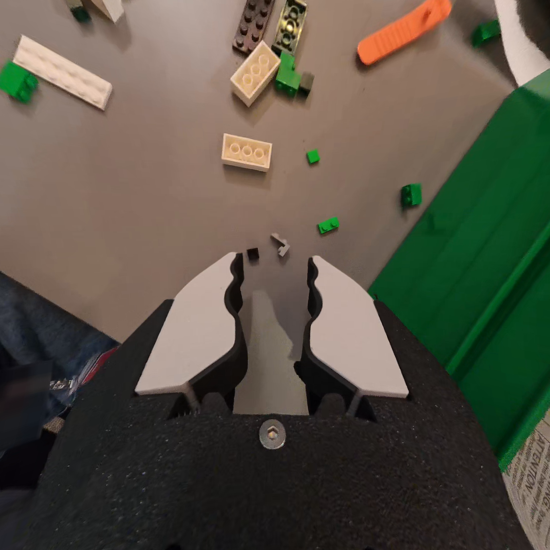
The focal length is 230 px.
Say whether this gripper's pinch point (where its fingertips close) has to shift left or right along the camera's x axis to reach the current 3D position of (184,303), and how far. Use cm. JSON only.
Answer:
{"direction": "left", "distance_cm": 3.6}

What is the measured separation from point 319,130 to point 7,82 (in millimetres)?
188

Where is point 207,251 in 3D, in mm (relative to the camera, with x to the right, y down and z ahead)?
(-50, -18, 170)

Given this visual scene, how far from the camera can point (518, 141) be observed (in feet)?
0.479

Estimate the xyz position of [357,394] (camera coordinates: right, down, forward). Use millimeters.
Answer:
(22, 32, 62)

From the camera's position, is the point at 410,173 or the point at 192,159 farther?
the point at 410,173

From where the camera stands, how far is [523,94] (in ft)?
0.562

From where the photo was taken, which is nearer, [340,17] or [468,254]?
[468,254]

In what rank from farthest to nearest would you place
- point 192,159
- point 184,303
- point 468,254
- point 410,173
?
point 410,173 → point 192,159 → point 468,254 → point 184,303

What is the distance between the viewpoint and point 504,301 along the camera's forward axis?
3.78 inches

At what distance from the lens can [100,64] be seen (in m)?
0.143

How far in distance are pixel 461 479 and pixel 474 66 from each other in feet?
0.910

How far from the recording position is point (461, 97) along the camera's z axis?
0.186m

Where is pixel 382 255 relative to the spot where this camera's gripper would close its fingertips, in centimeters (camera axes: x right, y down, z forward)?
(9.0, -0.6, 5.1)

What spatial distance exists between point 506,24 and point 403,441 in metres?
0.294

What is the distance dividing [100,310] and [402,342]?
7.36 inches

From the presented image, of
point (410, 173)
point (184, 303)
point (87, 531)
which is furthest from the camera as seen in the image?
point (410, 173)

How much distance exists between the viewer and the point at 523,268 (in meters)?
0.096

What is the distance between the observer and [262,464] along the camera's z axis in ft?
0.147

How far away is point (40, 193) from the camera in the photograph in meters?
0.147

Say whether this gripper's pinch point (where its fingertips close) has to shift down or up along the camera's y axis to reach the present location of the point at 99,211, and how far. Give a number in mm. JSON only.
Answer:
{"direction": "up", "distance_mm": 33}

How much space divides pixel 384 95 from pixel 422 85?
33mm

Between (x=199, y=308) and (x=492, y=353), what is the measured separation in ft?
0.375

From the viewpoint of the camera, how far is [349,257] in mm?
190

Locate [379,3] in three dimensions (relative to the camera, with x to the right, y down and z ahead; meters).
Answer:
(0.075, -0.195, 0.166)

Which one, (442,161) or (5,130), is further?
(442,161)

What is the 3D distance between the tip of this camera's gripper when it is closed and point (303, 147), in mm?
92
